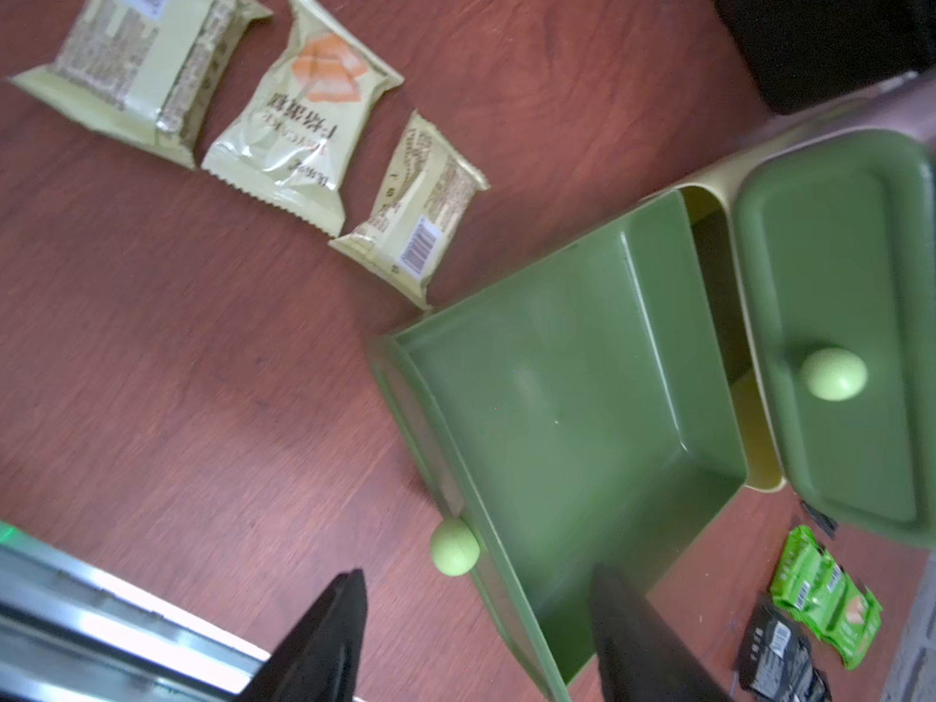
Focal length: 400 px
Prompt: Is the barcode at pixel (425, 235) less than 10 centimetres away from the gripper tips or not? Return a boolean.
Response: false

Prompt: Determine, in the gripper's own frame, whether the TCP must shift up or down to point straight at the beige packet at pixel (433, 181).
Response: up

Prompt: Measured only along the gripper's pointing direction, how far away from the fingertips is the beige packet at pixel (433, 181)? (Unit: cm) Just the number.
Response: 14.7

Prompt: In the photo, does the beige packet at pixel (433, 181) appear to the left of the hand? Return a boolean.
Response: true

